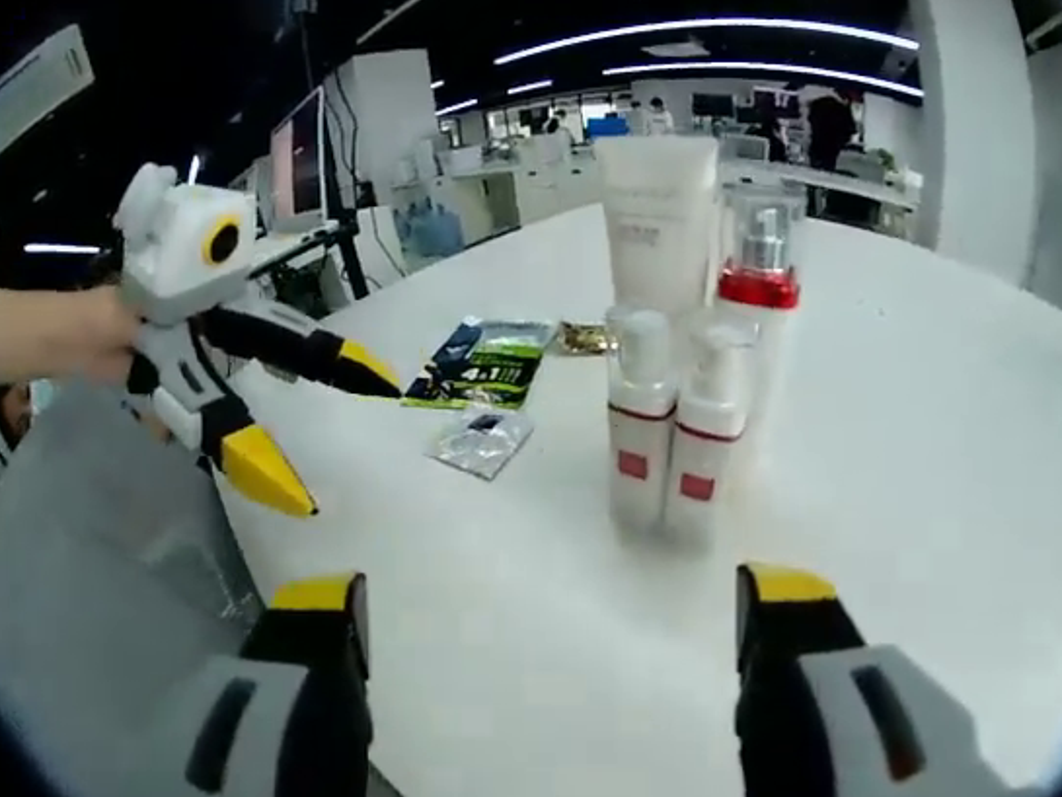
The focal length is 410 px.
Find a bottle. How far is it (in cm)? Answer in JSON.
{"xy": [640, 369], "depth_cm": 15.5}
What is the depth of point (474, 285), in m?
0.567
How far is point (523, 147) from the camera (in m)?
2.754
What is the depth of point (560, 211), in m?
2.723
